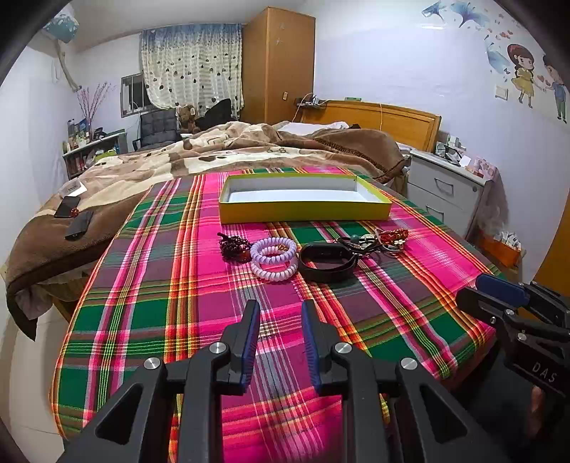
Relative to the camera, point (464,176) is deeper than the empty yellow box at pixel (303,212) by 0.333 m.
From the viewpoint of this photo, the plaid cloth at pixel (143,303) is 0.182 m away.
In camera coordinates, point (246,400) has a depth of 0.121 m.
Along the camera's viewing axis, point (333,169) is 0.615 m out.
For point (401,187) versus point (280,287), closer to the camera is point (280,287).
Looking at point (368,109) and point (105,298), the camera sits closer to point (105,298).
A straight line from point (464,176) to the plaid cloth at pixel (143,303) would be 1.095 m long.
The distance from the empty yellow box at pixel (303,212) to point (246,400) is 0.262 m.
